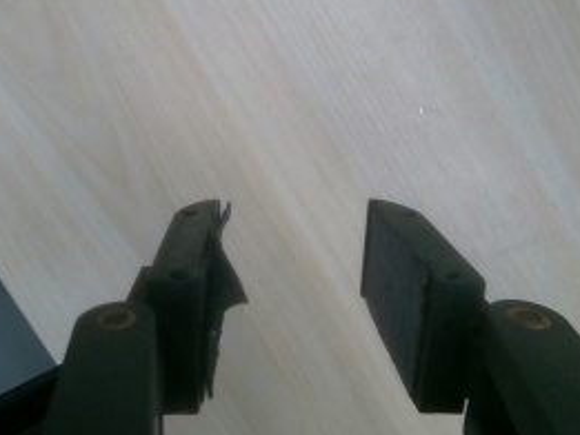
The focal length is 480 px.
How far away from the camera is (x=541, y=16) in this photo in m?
0.17

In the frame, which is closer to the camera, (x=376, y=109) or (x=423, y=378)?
(x=423, y=378)

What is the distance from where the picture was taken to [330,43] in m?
0.17

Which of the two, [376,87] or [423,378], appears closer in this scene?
[423,378]

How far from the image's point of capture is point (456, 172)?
0.18 metres

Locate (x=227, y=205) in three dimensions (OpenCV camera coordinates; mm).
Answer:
(-23, -4, 175)

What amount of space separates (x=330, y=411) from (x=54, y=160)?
0.461 ft

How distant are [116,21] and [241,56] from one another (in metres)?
0.05

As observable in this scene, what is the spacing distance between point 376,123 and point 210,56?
0.06 meters

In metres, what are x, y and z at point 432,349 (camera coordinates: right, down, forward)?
(0.022, 0.021, 0.078)

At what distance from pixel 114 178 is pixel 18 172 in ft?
0.12

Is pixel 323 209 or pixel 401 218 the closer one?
pixel 401 218

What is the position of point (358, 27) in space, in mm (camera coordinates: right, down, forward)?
(24, -67, 170)

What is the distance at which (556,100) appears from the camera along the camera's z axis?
176 millimetres

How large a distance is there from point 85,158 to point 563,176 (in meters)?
0.17

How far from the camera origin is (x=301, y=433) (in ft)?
0.62

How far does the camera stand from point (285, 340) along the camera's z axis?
18.3 cm

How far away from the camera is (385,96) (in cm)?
17.3

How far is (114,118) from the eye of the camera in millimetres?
170

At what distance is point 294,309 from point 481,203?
7.8 cm

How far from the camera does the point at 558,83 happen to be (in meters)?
0.17
